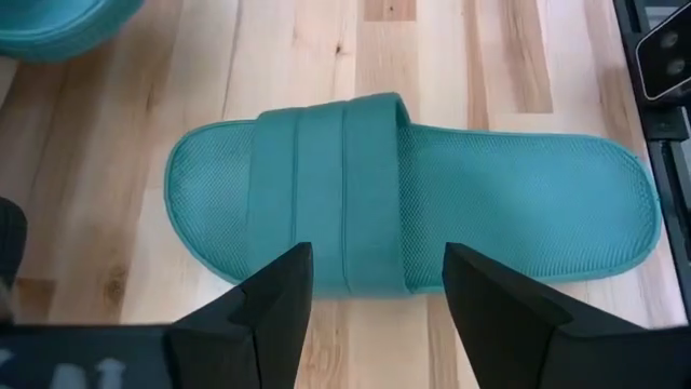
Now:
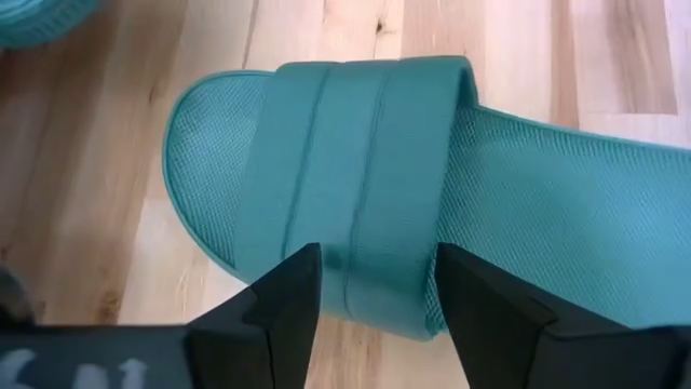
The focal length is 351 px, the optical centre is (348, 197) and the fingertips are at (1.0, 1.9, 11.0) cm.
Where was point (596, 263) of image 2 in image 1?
[515, 225]
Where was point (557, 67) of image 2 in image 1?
[471, 82]
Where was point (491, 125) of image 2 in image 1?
[424, 136]
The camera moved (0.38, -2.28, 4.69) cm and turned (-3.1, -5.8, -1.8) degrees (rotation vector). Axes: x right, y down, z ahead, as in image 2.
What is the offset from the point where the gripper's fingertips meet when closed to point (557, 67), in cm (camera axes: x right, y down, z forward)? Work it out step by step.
Same point in image 1: (471, 82)
Lens distortion: small
Corrected for the turn = (471, 82) rotated by (3.1, 5.8, 1.8) degrees = (520, 60)
Disparity in x = 520 − 557 = -37 px
Pixels from centre = 520 − 348 = 172 px
Depth = (focal length × move right − pixels from centre × move ahead) / disparity = (351 × 0.38 − 172 × 4.69) / (-37) = (133.38 − 806.68) / (-37) = -673.3 / (-37) = 18.2 cm
Right of the camera ≈ 11.0 cm
Down from the camera ≈ -6.8 cm
From the fingertips = (right, down, depth) − fingertips = (11.0, -6.8, 18.2) − (1.0, 1.9, 11.0) = (10.0, -8.7, 7.2) cm
Between the fingers? no
